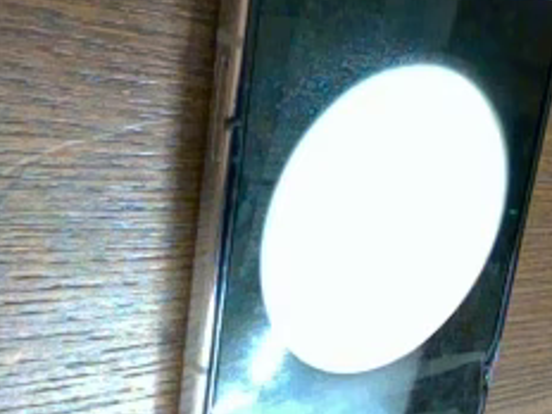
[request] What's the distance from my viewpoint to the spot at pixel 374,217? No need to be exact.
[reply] about 5 inches
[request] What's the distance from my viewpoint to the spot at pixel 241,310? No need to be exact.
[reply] about 5 inches
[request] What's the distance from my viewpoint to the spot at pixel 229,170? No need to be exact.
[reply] about 4 inches
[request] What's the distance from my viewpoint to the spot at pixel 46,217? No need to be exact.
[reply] about 4 inches
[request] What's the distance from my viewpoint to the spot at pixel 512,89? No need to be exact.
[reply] about 6 inches
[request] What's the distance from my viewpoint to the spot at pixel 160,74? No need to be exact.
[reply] about 4 inches
